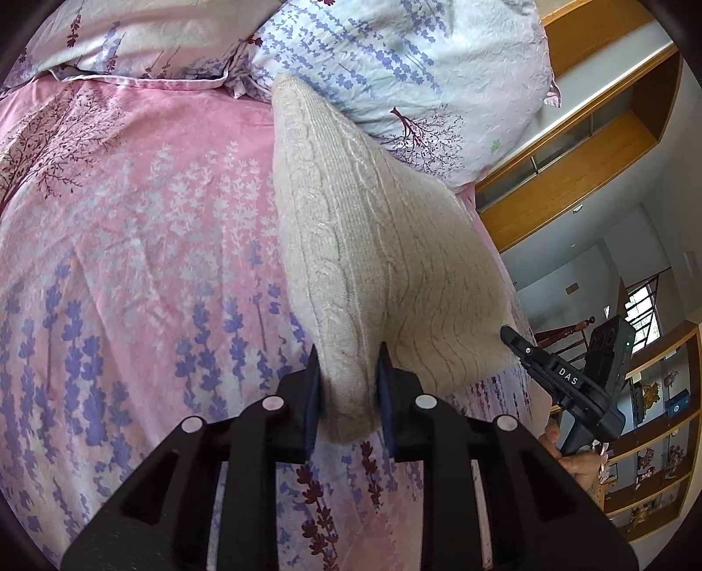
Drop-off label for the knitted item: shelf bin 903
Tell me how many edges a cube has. 12 edges.
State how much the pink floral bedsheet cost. Can't tell from the photo.
Figure out whether the spot at pixel (x=421, y=427) or the spot at pixel (x=381, y=241) is nearer the camera. Use a full sentence. Between the spot at pixel (x=381, y=241) and the spot at pixel (x=421, y=427), the one more in the foreground is the spot at pixel (x=421, y=427).
Give me the depth of the beige knit sweater seen at (x=373, y=245). Use a full sentence. The camera is separated from the beige knit sweater seen at (x=373, y=245) by 4.6 in.
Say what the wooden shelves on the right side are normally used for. Storing or displaying things.
Find the distance between the spot at pixel (x=282, y=486) and the camera. Use a full sentence. From the viewpoint of this photo, the spot at pixel (x=282, y=486) is 3.5 in away.
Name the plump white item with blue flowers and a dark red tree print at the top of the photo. A pillow.
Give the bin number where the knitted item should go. The knitted item should go in bin 903.
